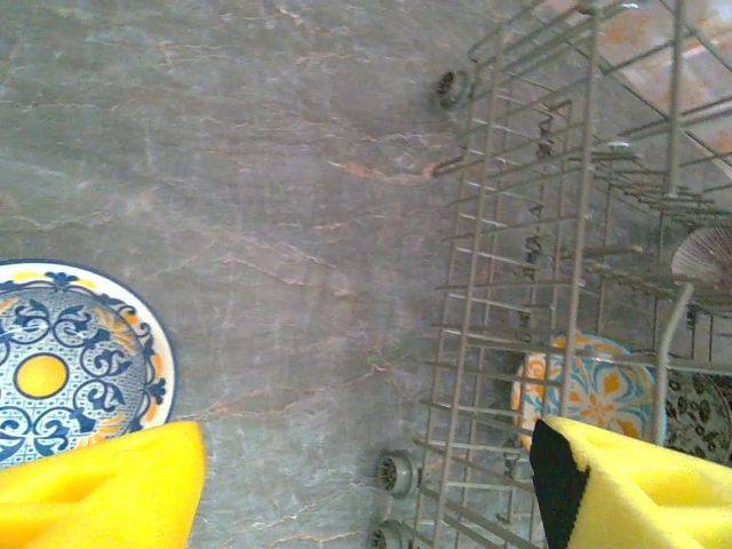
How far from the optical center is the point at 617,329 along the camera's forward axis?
538mm

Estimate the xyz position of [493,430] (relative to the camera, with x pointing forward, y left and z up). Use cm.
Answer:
(42.4, -12.6, -14.7)

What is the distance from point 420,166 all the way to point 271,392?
0.23 metres

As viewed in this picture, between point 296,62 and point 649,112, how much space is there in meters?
0.53

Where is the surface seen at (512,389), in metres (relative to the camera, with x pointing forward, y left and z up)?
(0.414, -0.141, -0.105)

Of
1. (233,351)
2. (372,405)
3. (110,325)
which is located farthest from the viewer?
(372,405)

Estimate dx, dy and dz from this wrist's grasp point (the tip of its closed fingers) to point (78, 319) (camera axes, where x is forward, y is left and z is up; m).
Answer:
(0.158, 0.160, 0.010)

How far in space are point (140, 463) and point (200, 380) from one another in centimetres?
23.7

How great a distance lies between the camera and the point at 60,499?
0.239 ft

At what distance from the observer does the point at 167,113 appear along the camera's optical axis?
0.30m

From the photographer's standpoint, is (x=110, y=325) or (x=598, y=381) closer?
(x=110, y=325)

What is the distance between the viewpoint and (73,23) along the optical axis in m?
0.27

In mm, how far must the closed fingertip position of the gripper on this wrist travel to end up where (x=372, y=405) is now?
276

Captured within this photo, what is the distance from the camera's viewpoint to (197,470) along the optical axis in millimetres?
92

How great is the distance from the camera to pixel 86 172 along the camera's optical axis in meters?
0.27

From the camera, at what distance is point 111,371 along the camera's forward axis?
25.9cm

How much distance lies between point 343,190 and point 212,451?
21.4cm

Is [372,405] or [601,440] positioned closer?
[601,440]

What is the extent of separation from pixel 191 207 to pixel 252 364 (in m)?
0.12

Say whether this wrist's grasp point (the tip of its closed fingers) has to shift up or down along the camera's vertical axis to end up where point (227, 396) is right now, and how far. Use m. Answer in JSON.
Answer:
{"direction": "down", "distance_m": 0.047}

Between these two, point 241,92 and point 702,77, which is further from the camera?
point 702,77

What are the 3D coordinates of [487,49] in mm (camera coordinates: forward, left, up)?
(462, -132, 234)

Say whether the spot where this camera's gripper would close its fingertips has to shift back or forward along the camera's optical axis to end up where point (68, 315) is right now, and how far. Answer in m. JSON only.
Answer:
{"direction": "forward", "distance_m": 0.154}

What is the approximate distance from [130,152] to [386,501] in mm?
318

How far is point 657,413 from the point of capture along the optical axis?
203 millimetres

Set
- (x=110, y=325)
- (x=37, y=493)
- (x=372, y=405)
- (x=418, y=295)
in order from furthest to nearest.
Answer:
(x=418, y=295), (x=372, y=405), (x=110, y=325), (x=37, y=493)

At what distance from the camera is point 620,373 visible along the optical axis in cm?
38.9
